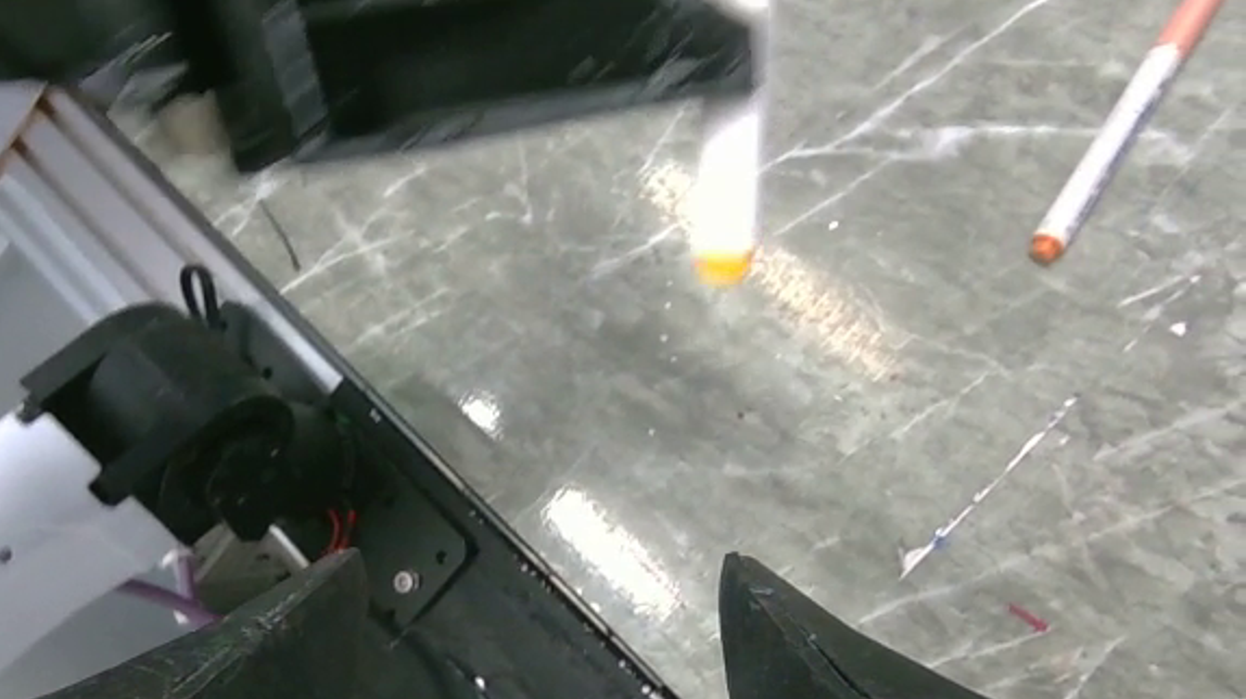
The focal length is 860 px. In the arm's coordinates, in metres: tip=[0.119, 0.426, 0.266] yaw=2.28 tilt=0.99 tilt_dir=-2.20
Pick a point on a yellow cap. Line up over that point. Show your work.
Yellow cap: at (721, 270)
Spot straight below the gripper: (739, 551)
Offset right in the picture ≈ 0.028 m, ignoring height (the point only appears left of the landing spot because of the viewpoint)
Offset up in the picture ≈ 0.062 m
Picture right, in the arm's axes = (cos(yaw), sin(yaw)) = (cos(2.28), sin(2.28)) = (-0.651, 0.759)
Picture up, in the arm's axes = (-sin(yaw), cos(yaw)) = (-0.759, -0.651)
Move = offset right × picture right + offset up × picture up = 0.028 × (-0.651, 0.759) + 0.062 × (-0.759, -0.651) = (-0.065, -0.019) m
New position = tip + move = (0.119, 0.426) + (-0.065, -0.019) = (0.054, 0.407) m
Length of the move = √((-0.065)² + (-0.019)²) = 0.068 m
Lined up already (within 0.02 m)? 0.068 ≥ 0.02, so no
